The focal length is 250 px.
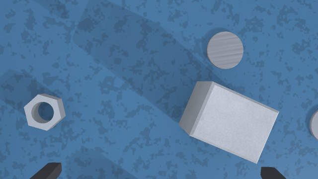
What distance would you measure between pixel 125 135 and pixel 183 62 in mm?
61

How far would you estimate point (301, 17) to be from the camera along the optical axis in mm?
170

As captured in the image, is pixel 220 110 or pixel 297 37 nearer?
pixel 220 110

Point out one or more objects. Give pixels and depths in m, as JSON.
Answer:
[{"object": "coin", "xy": [224, 50], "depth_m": 0.164}, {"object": "block", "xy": [228, 120], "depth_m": 0.130}, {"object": "nut", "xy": [35, 115], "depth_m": 0.150}]

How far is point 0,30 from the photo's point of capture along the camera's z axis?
152mm

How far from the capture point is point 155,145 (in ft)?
0.537

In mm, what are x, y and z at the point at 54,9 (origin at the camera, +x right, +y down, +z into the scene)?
(-66, -50, 154)

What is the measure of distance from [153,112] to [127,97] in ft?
0.065

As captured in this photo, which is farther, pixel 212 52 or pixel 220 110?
pixel 212 52

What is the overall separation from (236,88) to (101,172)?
10.6cm

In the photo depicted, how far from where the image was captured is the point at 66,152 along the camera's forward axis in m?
0.158

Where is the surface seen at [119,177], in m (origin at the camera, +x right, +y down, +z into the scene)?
(-0.026, 0.058, 0.162)

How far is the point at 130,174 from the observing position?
6.40 inches

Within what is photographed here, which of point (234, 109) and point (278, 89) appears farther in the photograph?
point (278, 89)

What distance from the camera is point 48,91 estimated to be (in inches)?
6.14

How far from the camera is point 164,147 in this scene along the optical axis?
0.164 metres

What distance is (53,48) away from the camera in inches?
6.11

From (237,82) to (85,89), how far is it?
10.1cm
